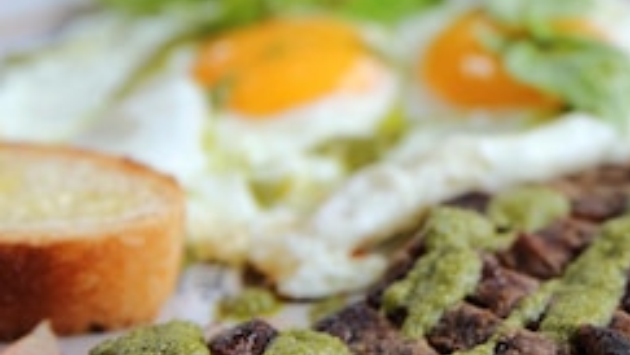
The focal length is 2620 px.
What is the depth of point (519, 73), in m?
0.491
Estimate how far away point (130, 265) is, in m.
0.435
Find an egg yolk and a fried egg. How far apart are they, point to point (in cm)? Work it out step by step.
Egg yolk: pixel (286, 66), depth ≈ 50.9 cm
Fried egg: pixel (491, 133), depth ≈ 49.6 cm
Gap in the image plane ≈ 4.2 cm
Depth gap = 50.9 - 49.6 = 1.3 cm
Distance = √(gap in the image plane² + depth gap²) = √(4.2² + 1.3²) = 4.4 cm
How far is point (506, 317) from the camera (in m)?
0.410
